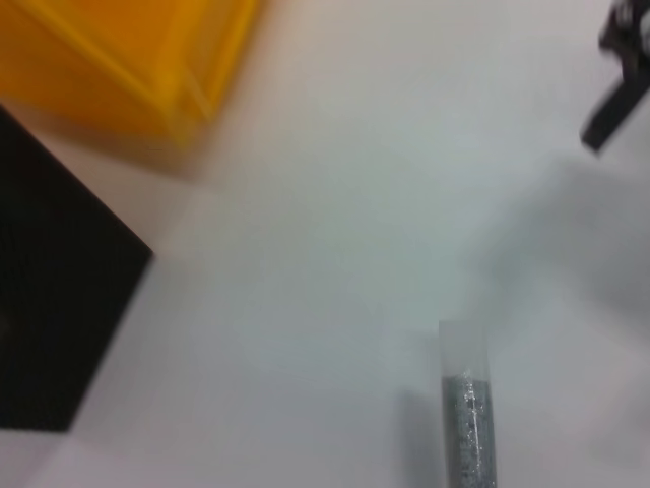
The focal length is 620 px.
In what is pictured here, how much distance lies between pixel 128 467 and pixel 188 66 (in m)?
0.144

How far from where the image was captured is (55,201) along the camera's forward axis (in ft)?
0.520

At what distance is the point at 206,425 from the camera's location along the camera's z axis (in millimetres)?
226

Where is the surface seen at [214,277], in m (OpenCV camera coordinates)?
(-0.041, 0.012, 0.244)

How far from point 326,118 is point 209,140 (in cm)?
5.1

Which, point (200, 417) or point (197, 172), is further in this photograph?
point (197, 172)

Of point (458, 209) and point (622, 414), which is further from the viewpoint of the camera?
point (458, 209)

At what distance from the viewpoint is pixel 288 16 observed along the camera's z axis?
0.283m

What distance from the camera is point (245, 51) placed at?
0.278 metres

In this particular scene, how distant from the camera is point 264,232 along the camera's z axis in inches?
9.82

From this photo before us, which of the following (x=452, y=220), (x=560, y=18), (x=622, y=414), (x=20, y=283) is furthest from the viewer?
(x=560, y=18)

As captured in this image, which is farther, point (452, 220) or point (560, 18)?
point (560, 18)

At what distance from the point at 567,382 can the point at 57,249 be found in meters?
0.177

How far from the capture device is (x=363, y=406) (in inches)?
8.88

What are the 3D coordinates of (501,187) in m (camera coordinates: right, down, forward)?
(0.074, -0.024, 0.251)

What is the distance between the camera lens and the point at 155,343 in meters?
0.236

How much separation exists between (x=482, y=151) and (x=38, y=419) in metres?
0.192

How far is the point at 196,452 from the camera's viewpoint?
0.730ft

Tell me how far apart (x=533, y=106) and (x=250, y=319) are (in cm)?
14.8

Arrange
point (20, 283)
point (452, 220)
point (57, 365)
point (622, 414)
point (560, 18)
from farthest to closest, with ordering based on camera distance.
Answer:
point (560, 18) > point (452, 220) > point (622, 414) > point (57, 365) > point (20, 283)

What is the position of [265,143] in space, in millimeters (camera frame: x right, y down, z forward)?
(-22, -44, 263)

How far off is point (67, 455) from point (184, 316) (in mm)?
63

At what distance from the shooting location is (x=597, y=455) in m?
0.217
